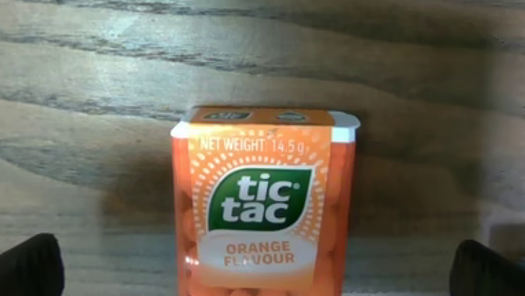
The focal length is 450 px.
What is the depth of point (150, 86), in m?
0.106
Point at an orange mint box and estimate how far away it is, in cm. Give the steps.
Pixel: (264, 159)
Edge pixels: (176, 228), (347, 228)
Size in the image = 347 − 176 = 171 px
Actual size ≈ 3.7 cm
Depth = focal length × actual size / size in the image = 450 × 3.7 / 171 = 9.7 cm
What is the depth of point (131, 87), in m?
0.106
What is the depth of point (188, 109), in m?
0.106
